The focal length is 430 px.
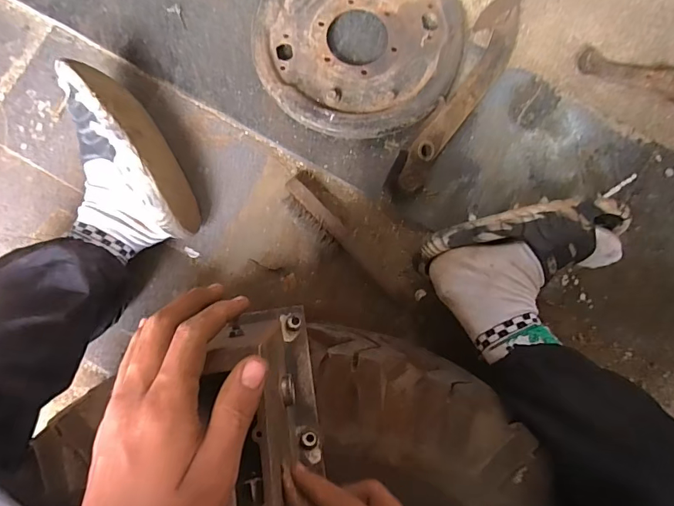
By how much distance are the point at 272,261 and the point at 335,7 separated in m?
0.372

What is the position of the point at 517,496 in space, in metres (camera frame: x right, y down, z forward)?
(0.168, 0.225, 0.404)

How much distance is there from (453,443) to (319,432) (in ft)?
0.418

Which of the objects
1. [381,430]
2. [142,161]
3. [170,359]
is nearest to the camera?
[170,359]

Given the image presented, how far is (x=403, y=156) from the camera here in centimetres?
57.9

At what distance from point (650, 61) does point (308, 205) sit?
0.540 m

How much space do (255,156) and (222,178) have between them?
58 mm

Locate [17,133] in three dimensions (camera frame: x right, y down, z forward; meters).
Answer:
(-0.459, -0.172, 0.627)

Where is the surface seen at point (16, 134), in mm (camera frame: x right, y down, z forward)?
(-460, -170, 628)

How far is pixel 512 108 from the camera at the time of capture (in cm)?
61.7

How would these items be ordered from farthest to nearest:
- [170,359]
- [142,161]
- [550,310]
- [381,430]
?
[550,310], [142,161], [381,430], [170,359]

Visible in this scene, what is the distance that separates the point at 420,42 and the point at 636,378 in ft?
1.812

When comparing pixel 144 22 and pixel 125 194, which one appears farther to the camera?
pixel 144 22

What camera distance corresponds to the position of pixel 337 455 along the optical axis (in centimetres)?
40.0

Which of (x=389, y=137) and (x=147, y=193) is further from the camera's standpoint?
(x=389, y=137)

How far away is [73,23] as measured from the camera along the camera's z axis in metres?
0.625

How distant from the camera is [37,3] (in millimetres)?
623

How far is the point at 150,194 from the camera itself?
0.541 meters

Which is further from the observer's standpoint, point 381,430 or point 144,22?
point 144,22

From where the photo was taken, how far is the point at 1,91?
0.628 meters

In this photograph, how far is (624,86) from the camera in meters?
0.602

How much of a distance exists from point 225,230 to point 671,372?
648 mm

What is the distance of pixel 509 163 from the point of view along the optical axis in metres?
0.611
